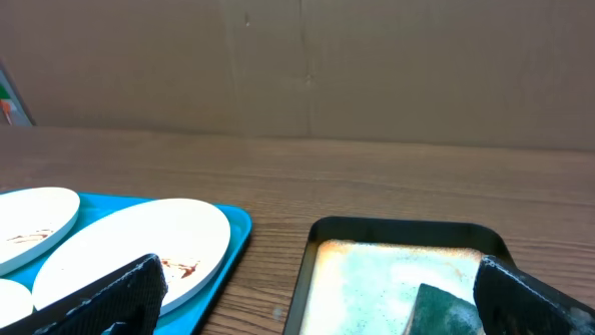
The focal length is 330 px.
Please state the horizontal and vertical adjustment that aligns the gripper's axis with the green sponge at <444, 315>. (Unit: cm) -> I'd say 9.7 centimetres to the right and 14.5 centimetres down.
Along the gripper's pointing direction, how far is the fingertip plane from the plate at <174, 228> in cm? -> 26.3 centimetres or so.
If the end effector should aim straight at the tray at <183, 320>, what in-plane move is needed in cm? -> Just 12.1 centimetres to the left and 18.6 centimetres down.
Lateral offset, tool tip to the plate at <174, 228> in cm? -> Approximately 18.4 centimetres to the left.
How much farther forward along the gripper's pointing direction is the tray at <183, 320> than the fingertips in cm? -> Around 12.9 centimetres to go.
